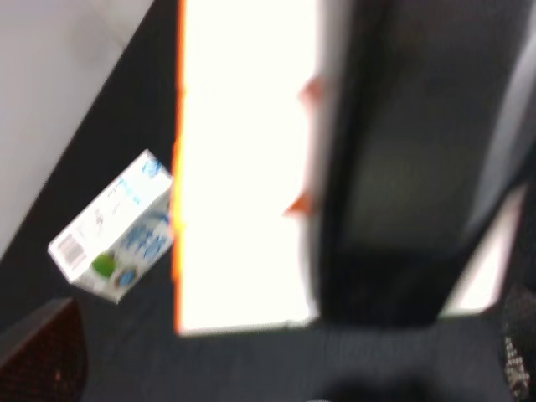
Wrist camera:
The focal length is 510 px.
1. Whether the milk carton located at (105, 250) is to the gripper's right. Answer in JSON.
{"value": false}
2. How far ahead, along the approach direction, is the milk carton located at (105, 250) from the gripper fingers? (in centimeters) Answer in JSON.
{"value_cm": 23.7}
